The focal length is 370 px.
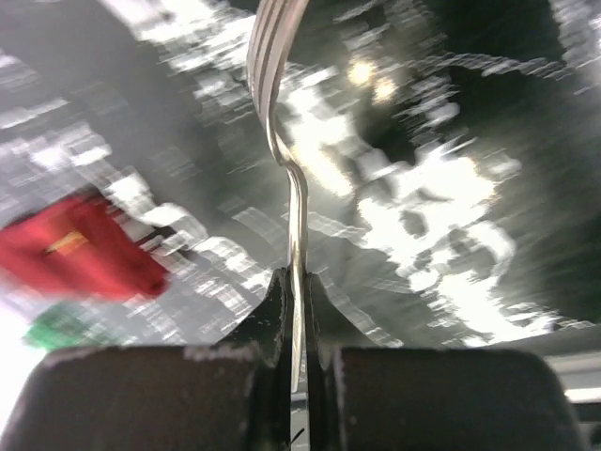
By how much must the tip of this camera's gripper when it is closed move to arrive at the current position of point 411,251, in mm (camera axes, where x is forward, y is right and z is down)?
(22, 52, -9)

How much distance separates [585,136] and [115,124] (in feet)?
0.699

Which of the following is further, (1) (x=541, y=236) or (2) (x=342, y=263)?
(2) (x=342, y=263)

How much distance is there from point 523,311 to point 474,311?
0.021 metres

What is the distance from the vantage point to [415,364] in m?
0.032

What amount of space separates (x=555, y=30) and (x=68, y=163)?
0.914 feet

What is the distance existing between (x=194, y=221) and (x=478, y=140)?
17.0 cm

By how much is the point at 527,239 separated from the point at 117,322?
1.574 ft

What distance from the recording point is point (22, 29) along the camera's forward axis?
184 mm

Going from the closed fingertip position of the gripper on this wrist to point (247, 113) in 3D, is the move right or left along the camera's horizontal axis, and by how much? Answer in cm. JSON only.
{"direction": "left", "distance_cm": 2.3}

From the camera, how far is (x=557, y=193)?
0.408ft

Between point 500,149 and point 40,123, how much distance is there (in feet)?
0.866

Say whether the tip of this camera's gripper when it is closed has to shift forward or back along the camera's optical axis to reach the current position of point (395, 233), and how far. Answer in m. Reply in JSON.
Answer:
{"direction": "forward", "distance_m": 0.019}

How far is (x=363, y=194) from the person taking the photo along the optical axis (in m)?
0.160

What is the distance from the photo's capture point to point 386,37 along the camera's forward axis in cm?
11.5

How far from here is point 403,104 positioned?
0.127 m

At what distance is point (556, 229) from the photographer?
133 millimetres

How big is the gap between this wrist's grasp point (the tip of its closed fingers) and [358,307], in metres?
0.083

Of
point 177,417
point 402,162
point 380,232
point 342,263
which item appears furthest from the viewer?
point 342,263

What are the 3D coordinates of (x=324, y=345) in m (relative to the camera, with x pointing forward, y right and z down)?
(0.075, 0.004, 0.023)

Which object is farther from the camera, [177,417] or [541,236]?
[541,236]

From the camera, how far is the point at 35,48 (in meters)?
0.189

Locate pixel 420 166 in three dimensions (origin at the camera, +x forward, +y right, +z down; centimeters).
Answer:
(14.0, 4.4, -2.4)

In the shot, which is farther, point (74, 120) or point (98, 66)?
point (74, 120)

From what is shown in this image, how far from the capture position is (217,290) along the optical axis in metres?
0.285

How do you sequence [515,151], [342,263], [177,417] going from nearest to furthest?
[177,417] → [515,151] → [342,263]

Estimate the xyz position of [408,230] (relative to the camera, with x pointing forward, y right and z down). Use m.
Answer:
(0.163, 0.046, 0.000)
